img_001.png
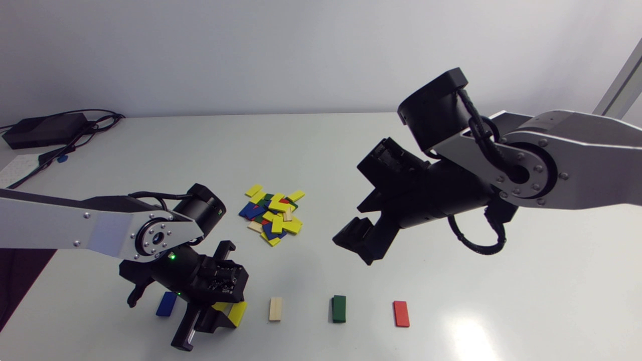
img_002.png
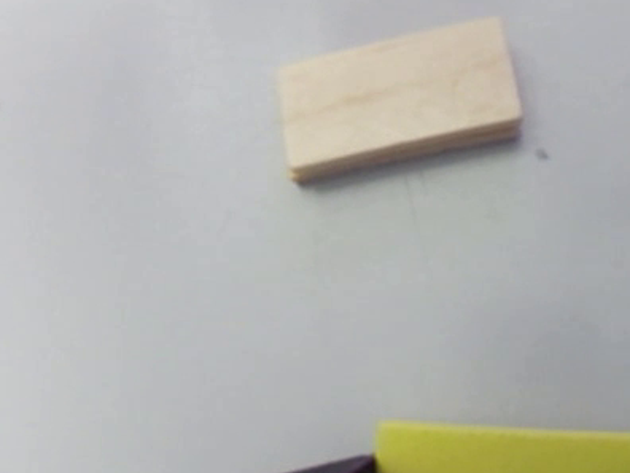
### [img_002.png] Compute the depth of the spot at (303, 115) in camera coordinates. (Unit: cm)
12 cm.

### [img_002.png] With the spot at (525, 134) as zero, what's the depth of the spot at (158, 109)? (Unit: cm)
2 cm.

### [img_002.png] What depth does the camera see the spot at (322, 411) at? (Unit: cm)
12 cm.

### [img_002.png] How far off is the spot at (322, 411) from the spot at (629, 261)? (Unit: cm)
6 cm.

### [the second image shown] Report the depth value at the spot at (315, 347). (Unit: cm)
12 cm.

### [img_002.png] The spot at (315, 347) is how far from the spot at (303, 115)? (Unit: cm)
4 cm.

